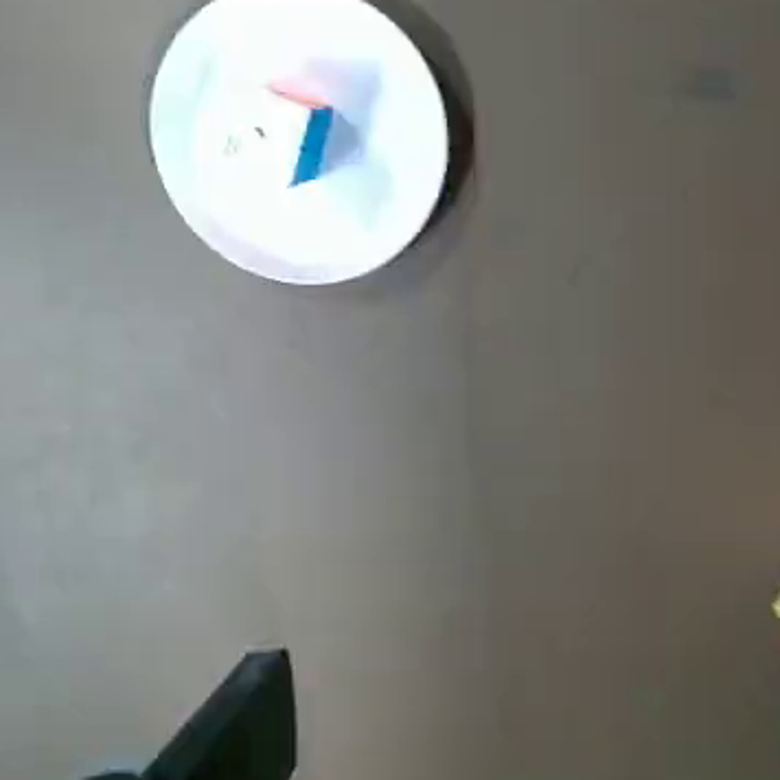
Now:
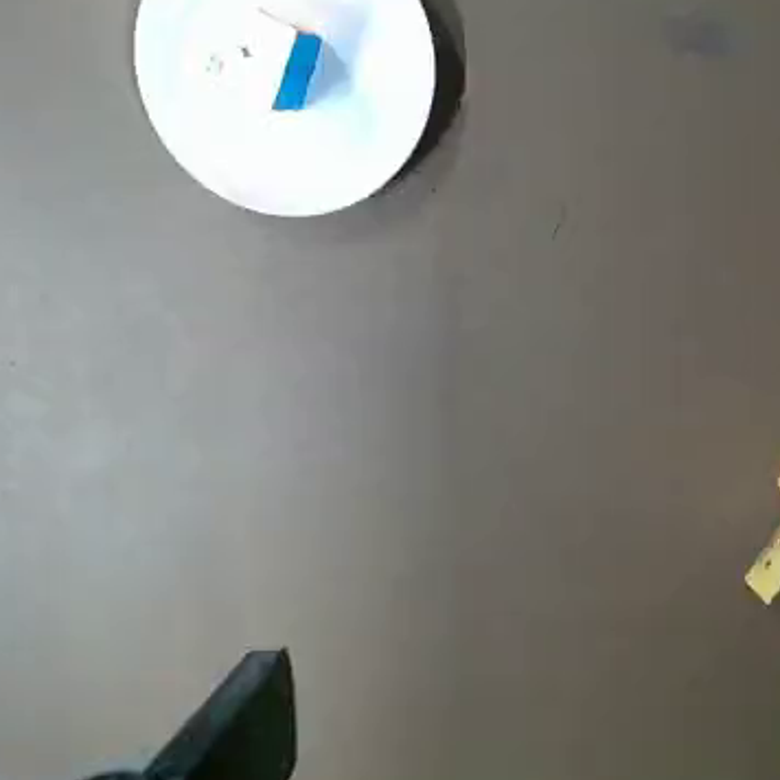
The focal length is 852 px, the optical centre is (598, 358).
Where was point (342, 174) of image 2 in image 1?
[363, 238]
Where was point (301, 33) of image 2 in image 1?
[313, 111]
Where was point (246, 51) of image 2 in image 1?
[261, 131]
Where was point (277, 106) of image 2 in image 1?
[294, 181]
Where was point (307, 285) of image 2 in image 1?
[333, 347]
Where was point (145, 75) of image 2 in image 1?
[164, 153]
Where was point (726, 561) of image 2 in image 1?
[754, 589]
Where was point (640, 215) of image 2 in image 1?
[656, 262]
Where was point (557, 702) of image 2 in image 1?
[596, 729]
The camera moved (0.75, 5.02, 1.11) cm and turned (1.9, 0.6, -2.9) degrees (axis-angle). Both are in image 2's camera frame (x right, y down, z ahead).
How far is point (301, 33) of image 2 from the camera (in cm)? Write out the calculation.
Match in image 1: (313, 111)
Lens distortion: small
With the camera's turn undone = (313, 111) rotated by (-1.9, -0.6, 2.9) degrees = (318, 126)
Disparity in y = 126 − 33 = 93 px
Pixels from centre = 126 − 358 = -232 px
Depth = (focal length × move down − pixels from centre × move ahead) ÷ disparity = (852 × 5.02 − (-232) × 1.11) ÷ 93 = (4277.04 − (-257.52)) ÷ 93 = 4534.56 ÷ 93 = 48.8 cm
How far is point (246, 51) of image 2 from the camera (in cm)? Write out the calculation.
Match in image 1: (261, 131)
Lens distortion: small
With the camera's turn undone = (261, 131) rotated by (-1.9, -0.6, 2.9) degrees = (265, 143)
Disparity in y = 143 − 51 = 92 px
Pixels from centre = 143 − 358 = -215 px
Depth = (focal length × move down − pixels from centre × move ahead) ÷ disparity = (852 × 5.02 − (-215) × 1.11) ÷ 92 = (4277.04 − (-238.65)) ÷ 92 = 4515.69 ÷ 92 = 49.1 cm
